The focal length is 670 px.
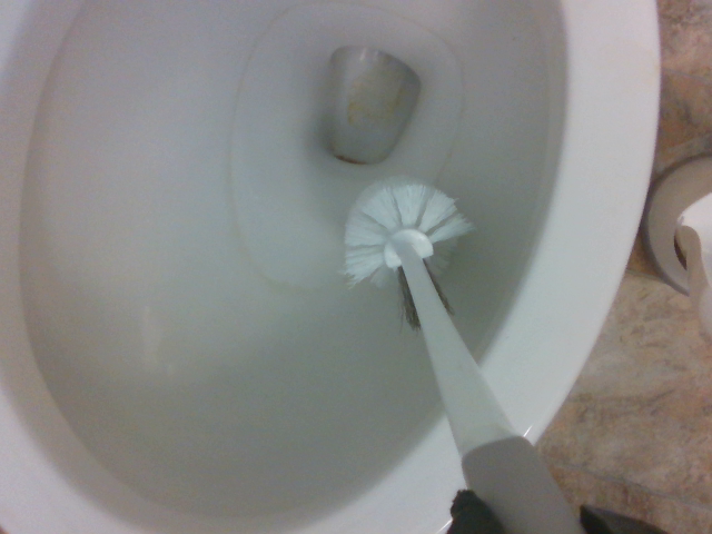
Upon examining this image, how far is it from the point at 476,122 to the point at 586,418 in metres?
0.343

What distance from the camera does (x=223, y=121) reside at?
483 millimetres

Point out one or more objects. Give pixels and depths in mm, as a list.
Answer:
- drain (373, 100): 581 mm
- holder (681, 238): 600 mm

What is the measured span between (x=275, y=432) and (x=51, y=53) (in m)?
0.237

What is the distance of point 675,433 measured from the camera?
63.3cm

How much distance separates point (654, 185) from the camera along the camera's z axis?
2.134ft

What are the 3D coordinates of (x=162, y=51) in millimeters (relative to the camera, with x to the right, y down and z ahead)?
(-125, -133, 436)

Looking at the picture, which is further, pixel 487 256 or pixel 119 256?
pixel 119 256

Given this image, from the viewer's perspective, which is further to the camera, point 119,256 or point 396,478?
point 119,256

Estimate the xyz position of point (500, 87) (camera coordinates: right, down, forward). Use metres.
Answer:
(0.085, -0.104, 0.408)

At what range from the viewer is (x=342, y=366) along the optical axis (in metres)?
0.411

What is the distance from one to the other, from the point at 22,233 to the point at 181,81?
0.153 metres

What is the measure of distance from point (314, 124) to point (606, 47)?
28.3 cm

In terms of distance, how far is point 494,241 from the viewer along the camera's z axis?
0.352m

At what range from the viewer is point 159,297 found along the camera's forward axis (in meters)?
0.435

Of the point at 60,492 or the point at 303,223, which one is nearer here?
the point at 60,492

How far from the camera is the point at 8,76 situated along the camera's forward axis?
1.107 feet

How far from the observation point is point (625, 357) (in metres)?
0.641
